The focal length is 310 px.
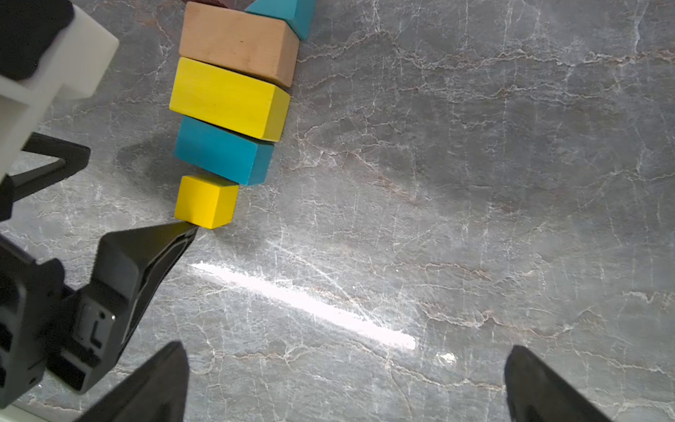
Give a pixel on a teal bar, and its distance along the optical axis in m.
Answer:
(223, 149), 0.184 m

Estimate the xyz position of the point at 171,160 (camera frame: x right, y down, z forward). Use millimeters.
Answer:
(-116, -34, 219)

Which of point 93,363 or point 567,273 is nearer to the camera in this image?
point 93,363

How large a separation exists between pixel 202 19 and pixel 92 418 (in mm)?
180

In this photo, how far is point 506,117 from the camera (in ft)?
0.602

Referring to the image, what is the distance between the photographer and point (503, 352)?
0.664 ft

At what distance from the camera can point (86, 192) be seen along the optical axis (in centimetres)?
23.3

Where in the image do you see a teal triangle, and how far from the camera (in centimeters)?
(289,0), 16.5 centimeters

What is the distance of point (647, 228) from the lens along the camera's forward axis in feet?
0.592

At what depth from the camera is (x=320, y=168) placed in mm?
204

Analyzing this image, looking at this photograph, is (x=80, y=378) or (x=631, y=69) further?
(x=631, y=69)

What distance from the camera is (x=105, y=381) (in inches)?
9.89

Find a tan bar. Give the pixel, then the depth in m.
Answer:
[239, 41], 0.173 m

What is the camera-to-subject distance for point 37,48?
100 millimetres

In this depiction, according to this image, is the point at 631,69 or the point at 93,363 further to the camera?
the point at 631,69

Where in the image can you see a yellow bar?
(229, 99)

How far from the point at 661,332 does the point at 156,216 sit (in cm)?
32.7

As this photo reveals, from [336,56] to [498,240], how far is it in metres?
0.147

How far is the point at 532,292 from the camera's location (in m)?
0.195

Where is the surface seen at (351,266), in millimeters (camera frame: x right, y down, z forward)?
(10, 33, 210)

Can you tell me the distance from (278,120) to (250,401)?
0.602 feet

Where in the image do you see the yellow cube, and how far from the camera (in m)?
[206, 202], 0.189 m
